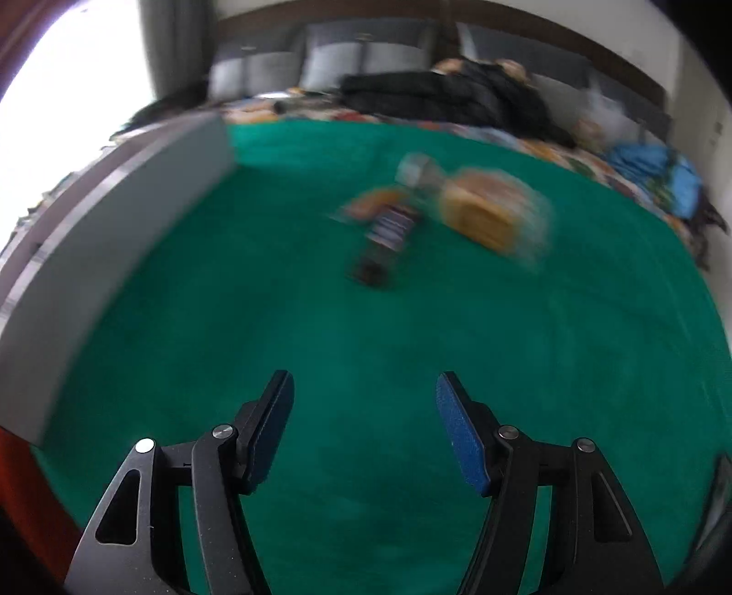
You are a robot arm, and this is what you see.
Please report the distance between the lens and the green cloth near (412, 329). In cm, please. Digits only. 18
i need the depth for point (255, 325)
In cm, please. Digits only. 19
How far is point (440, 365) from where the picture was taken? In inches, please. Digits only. 7
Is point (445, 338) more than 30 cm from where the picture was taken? no
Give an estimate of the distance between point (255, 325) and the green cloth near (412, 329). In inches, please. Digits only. 4
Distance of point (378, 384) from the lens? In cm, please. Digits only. 16
